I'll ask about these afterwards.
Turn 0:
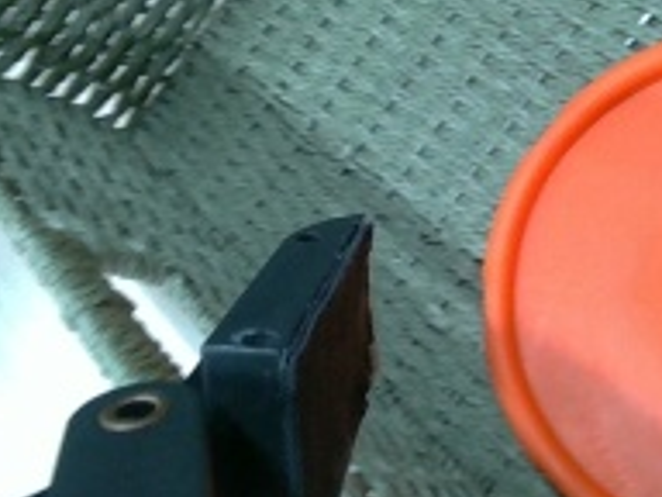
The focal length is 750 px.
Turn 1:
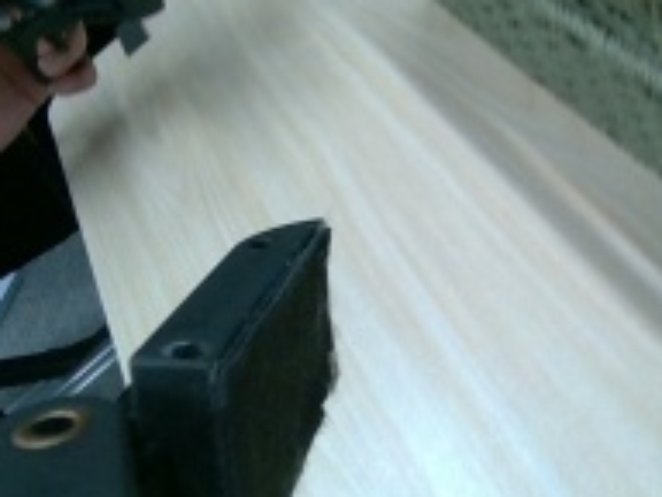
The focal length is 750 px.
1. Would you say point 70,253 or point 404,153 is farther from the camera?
Point 70,253, I'd say.
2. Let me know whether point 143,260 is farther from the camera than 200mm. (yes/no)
yes
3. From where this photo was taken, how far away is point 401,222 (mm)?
It's 344mm away.
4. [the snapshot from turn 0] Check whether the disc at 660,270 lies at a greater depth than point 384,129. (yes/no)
no
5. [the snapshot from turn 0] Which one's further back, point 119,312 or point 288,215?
Point 288,215 sits farther back.
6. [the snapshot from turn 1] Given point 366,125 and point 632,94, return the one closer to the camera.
The nearer one is point 632,94.
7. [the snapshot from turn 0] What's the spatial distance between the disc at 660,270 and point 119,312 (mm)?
I'd say 143mm.
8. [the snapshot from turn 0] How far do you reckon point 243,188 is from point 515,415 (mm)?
I get 162mm.
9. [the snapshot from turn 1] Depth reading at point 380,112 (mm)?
I'd say 390mm.
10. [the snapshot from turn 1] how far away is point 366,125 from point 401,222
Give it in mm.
approx 72mm
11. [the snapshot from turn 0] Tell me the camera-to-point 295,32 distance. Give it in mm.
It's about 334mm away.
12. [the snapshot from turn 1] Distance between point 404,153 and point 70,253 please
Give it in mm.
Around 1700mm.
